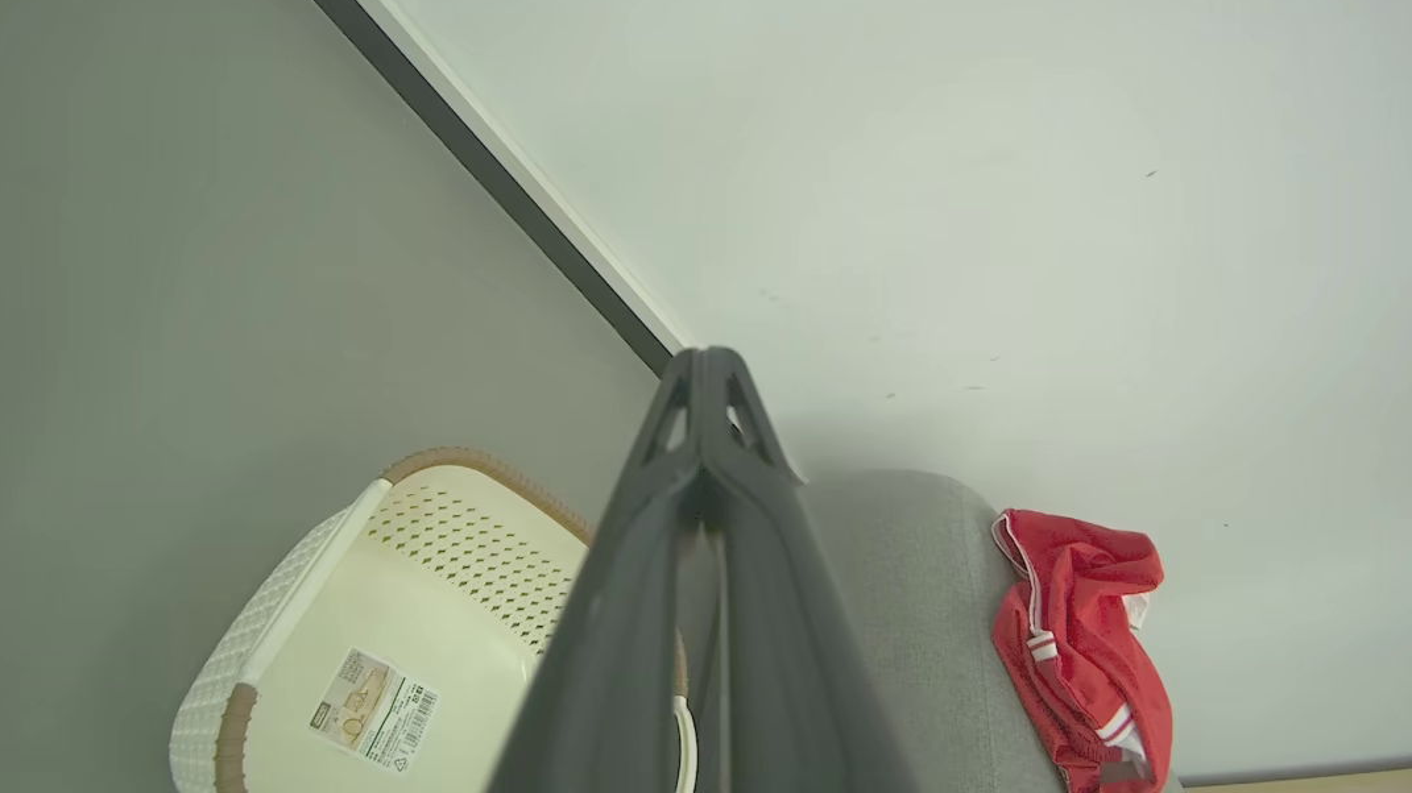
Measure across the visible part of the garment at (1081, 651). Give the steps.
True size ≈ 12.5 cm
Edges: (998, 651), (1143, 651)
Apparent size = 1143 - 998 = 145 px
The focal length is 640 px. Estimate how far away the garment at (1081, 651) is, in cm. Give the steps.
Distance from the camera = focal length × true size / apparent size = 640 × 12.5 / 145 = 55.2 cm
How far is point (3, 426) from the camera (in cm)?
33.8
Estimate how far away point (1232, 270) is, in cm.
61.7
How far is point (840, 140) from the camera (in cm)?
60.4
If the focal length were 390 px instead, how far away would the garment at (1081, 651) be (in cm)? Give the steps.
Distance from the camera = focal length × true size / apparent size = 390 × 12.5 / 145 = 33.6 cm
